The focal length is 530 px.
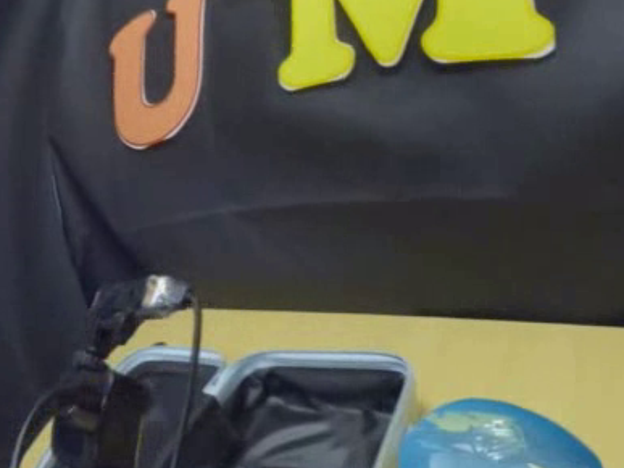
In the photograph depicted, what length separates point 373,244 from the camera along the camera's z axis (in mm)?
739

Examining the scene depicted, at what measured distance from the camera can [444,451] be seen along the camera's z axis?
79 mm

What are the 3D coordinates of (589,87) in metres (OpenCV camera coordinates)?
(0.292, -0.212, 0.540)

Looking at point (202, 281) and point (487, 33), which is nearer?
point (487, 33)

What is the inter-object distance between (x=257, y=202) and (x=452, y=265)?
313mm

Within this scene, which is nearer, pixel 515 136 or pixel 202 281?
pixel 515 136

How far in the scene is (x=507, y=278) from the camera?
671mm

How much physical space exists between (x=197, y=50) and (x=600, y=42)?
0.57m

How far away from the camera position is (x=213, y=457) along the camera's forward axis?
51.1 cm

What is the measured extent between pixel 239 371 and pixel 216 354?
174mm

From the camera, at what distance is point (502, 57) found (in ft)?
1.90

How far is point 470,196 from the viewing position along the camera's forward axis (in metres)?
0.66

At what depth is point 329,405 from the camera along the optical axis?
1.834 ft

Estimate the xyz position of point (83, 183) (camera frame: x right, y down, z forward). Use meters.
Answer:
(-0.475, -0.152, 1.017)

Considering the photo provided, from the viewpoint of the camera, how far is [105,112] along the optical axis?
92.9cm

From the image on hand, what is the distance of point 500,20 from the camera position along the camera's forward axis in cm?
56.4

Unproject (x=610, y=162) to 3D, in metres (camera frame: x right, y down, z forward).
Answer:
(0.335, -0.116, 0.556)

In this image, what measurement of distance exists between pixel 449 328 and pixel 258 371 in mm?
270

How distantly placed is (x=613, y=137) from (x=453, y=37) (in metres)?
0.23

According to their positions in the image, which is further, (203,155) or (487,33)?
(203,155)

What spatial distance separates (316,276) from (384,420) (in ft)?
1.13
